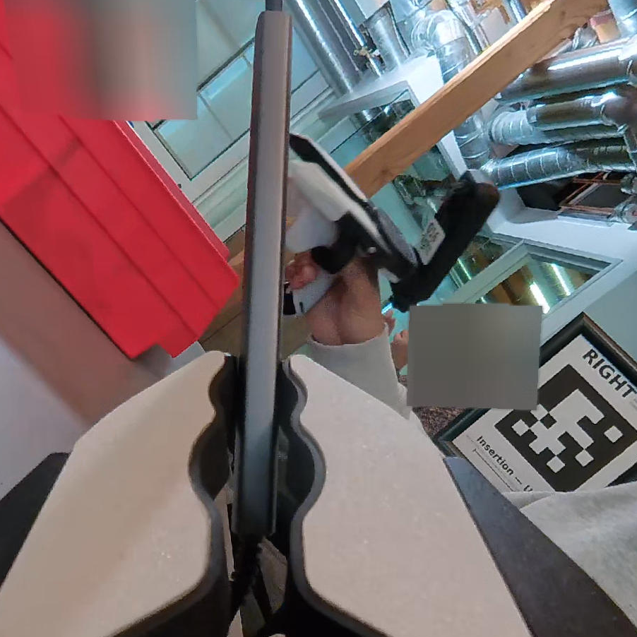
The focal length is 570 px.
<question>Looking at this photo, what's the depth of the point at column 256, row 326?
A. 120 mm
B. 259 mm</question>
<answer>A</answer>
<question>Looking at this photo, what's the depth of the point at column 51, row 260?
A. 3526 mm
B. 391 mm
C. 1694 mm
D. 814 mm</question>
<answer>B</answer>
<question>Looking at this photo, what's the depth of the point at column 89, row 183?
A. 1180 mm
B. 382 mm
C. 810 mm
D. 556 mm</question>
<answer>B</answer>
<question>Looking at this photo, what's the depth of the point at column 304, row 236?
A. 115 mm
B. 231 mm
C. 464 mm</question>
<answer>C</answer>
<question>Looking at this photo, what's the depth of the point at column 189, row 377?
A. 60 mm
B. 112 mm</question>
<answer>B</answer>
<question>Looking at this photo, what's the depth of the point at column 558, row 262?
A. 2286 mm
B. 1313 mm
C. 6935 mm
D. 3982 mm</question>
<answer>D</answer>
